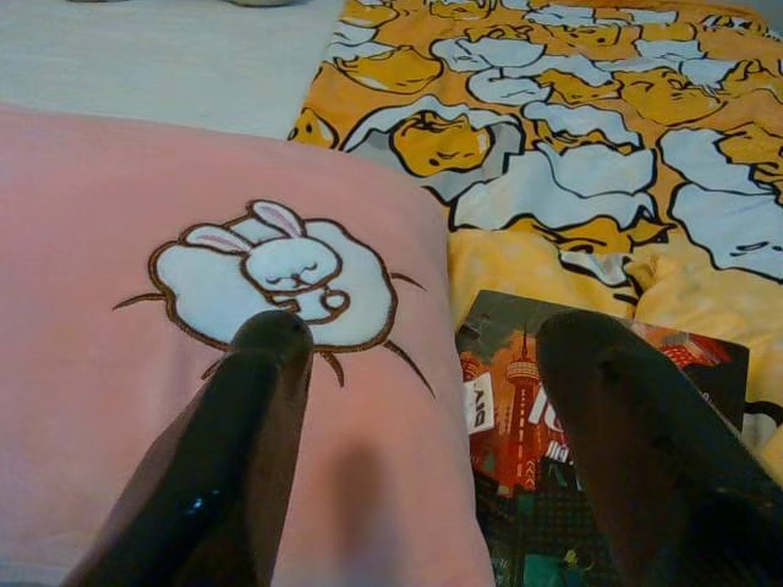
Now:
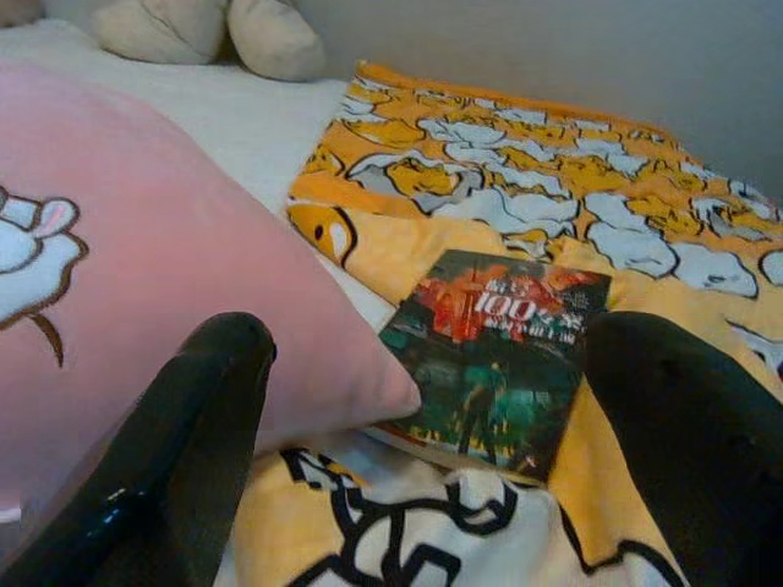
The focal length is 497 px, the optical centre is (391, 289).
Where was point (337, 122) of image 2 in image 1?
[328, 65]
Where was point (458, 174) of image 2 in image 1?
[488, 130]
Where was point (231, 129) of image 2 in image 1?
[196, 94]
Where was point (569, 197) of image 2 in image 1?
[639, 144]
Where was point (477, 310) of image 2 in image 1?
[534, 421]
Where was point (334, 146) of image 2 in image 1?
[324, 105]
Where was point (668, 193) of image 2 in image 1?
[773, 116]
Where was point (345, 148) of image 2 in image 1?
[338, 106]
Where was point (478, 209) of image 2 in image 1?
[521, 193]
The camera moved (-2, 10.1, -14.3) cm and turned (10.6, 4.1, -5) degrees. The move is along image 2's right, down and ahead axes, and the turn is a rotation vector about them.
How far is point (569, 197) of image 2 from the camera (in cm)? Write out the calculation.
Match in image 1: (639, 144)
Lens distortion: small
With the camera's turn undone = (639, 144) rotated by (-10.6, -4.1, 5) degrees = (596, 262)
Parallax in y = 262 - 197 = 65 px
Pixels from centre = 262 - 289 = -27 px
Depth = (focal length * move down - pixels from centre * move ahead) / parallax = (497 * 10.1 - (-27) * (-14.3)) / 65 = (5019.7 - 386.1) / 65 = 4633.6 / 65 = 71.3 cm
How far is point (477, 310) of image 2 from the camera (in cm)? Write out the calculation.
Match in image 1: (534, 421)
Lens distortion: small
With the camera's turn undone = (534, 421) rotated by (-10.6, -4.1, 5) degrees = (488, 534)
Parallax in y = 534 - 310 = 224 px
Pixels from centre = 534 - 289 = 245 px
Depth = (focal length * move down - pixels from centre * move ahead) / parallax = (497 * 10.1 - 245 * (-14.3)) / 224 = (5019.7 - (-3503.5)) / 224 = 8523.2 / 224 = 38.1 cm
